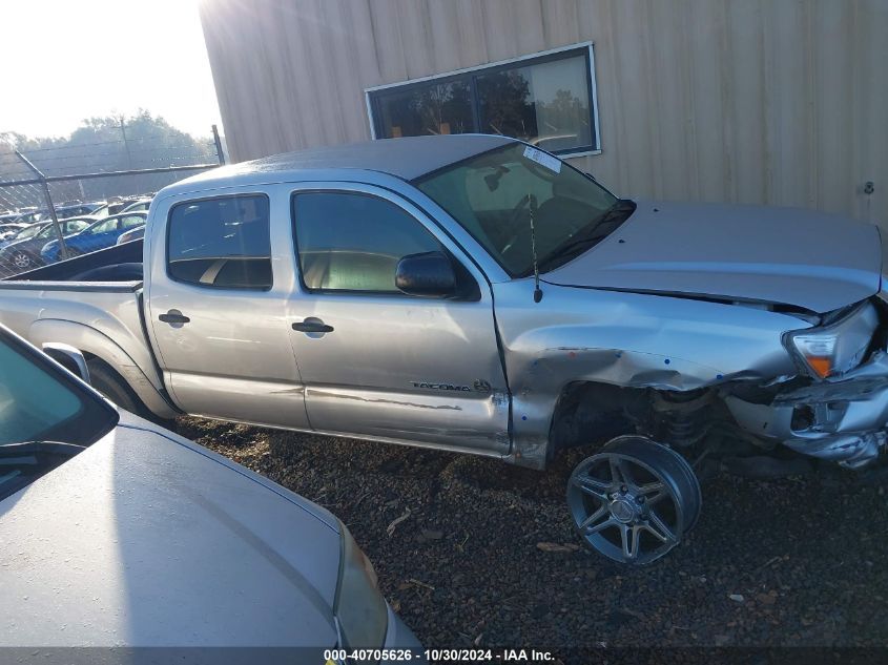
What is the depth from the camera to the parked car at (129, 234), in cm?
973.0
